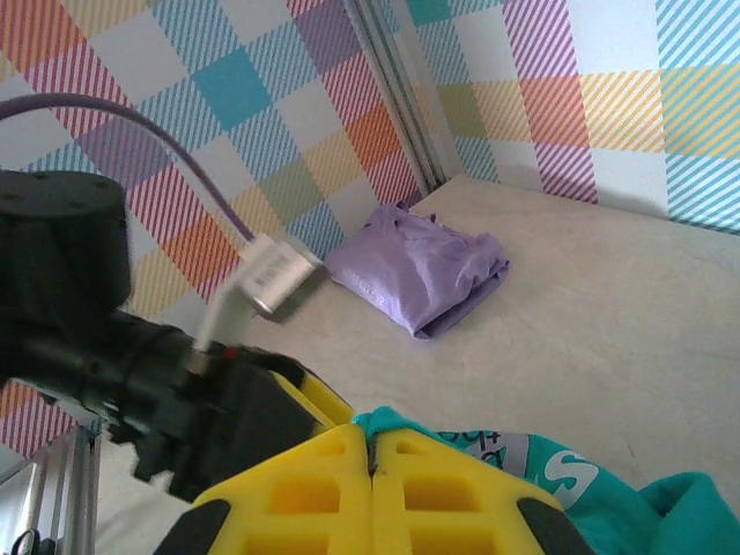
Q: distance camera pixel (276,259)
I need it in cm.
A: 23.9
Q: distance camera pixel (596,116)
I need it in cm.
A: 50.3
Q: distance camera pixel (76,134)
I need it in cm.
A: 58.4
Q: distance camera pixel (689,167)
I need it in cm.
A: 45.0
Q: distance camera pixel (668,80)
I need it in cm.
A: 41.7
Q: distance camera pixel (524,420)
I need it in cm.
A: 38.6
